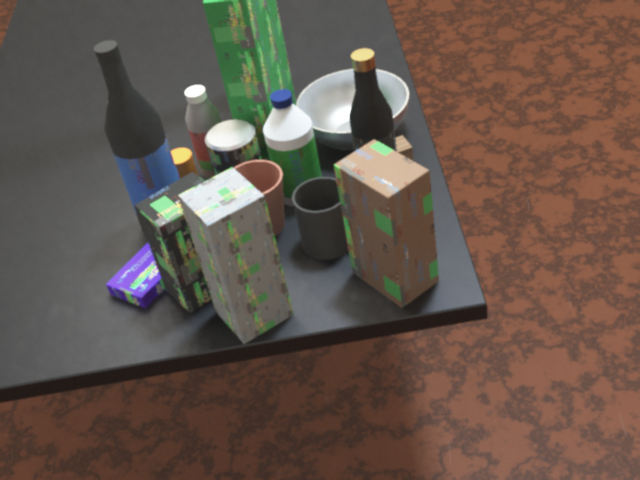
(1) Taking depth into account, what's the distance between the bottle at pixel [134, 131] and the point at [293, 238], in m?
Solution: 0.3
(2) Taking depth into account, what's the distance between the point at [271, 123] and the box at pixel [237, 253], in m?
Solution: 0.3
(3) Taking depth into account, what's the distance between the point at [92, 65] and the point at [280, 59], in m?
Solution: 0.5
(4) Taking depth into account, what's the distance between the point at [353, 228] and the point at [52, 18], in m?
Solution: 1.1
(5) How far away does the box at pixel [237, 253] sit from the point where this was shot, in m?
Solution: 1.0
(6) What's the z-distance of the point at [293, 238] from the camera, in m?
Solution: 1.3
